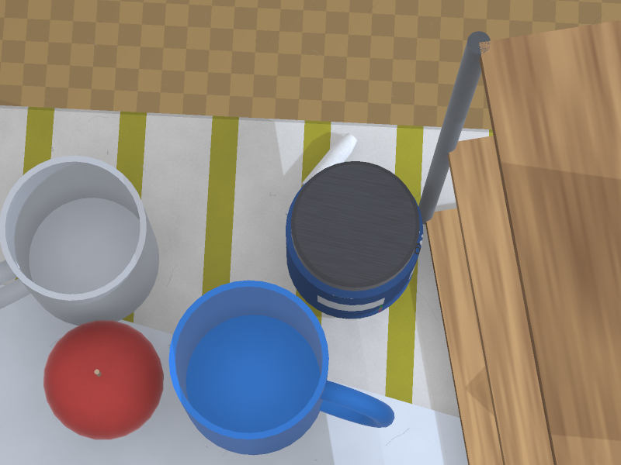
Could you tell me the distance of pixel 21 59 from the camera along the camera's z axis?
2128 millimetres

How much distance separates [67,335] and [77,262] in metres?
0.06

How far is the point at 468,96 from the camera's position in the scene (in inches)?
34.08

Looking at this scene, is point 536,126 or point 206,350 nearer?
point 536,126

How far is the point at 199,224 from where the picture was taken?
45.29 inches

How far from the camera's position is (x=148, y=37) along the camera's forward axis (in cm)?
213.2

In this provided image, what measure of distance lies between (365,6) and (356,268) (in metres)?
1.12

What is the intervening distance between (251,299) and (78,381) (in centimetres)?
9.4

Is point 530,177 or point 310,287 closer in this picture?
point 530,177

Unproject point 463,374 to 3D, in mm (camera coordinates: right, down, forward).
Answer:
(79, 73, 1128)

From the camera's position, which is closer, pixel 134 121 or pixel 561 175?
pixel 561 175

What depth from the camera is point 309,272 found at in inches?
41.77

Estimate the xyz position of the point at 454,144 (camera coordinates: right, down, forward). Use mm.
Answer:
(63, -38, 957)

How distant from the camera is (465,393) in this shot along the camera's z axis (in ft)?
3.70

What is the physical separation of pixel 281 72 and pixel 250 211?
3.235 feet

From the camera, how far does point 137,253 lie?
3.437ft

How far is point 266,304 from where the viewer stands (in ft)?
3.59

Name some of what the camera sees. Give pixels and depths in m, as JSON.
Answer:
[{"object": "jar", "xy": [352, 239], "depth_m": 1.046}]
